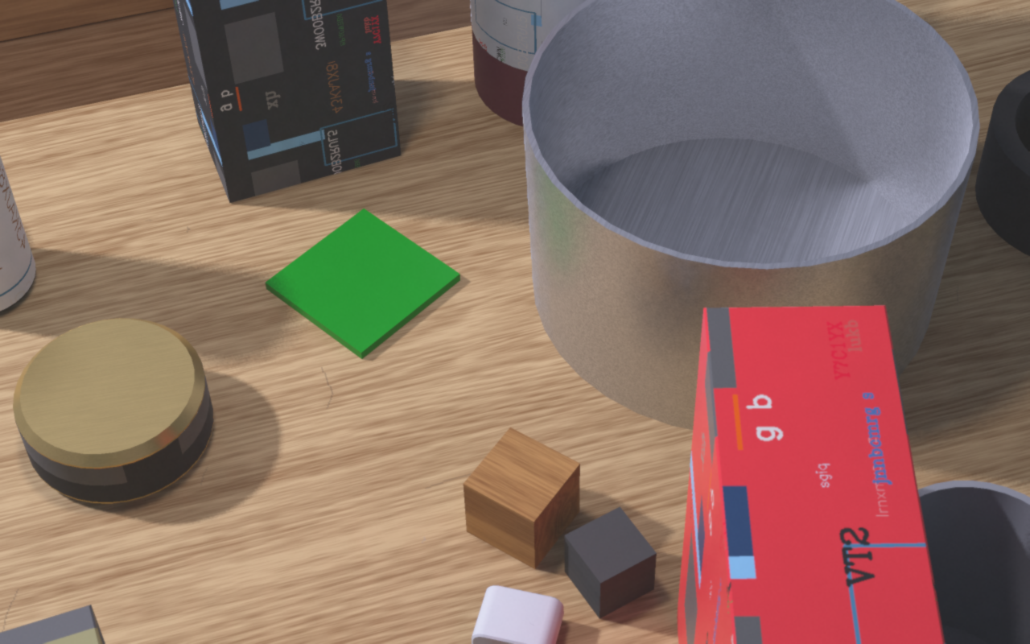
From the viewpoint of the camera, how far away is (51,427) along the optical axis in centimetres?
79.7

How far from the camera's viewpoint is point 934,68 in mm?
840

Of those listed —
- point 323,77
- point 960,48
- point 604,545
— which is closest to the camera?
point 604,545

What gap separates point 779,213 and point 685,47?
0.095m

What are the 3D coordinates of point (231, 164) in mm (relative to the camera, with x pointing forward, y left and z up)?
(914, 142, 79)

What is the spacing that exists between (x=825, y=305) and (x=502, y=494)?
0.513 ft

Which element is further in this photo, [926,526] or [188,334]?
[188,334]

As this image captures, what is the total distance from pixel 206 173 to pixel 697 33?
0.861 feet

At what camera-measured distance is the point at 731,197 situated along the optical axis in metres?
0.923

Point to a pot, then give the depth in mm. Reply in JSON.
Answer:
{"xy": [736, 176], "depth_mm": 933}

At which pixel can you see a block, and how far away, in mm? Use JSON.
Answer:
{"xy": [610, 562], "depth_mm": 754}

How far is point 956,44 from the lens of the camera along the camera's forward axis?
1.002 m

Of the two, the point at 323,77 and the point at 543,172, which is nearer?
the point at 543,172

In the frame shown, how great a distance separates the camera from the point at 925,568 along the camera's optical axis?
0.548m

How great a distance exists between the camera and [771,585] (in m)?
0.546

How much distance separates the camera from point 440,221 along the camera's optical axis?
922 mm

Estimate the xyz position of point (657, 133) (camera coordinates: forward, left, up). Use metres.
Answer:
(0.942, -0.074, 0.097)

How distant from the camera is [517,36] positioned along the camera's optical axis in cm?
92.1

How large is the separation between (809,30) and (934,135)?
0.083m
